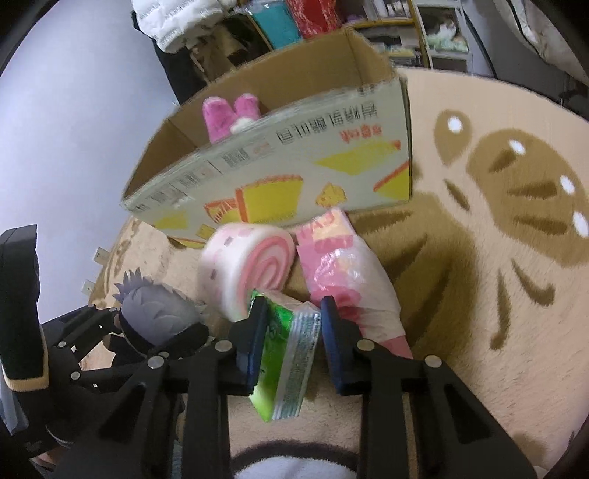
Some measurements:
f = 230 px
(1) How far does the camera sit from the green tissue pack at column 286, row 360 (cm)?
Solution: About 10.2 cm.
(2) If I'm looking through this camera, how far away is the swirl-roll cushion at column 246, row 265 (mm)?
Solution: Its depth is about 146 mm.
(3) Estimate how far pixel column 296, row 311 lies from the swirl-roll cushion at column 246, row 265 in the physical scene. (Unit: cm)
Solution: My estimate is 5.7 cm.
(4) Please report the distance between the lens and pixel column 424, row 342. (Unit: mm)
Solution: 122 mm.
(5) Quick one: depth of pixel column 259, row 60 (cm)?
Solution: Approximately 17.4 cm.
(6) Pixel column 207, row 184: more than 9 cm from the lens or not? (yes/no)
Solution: yes
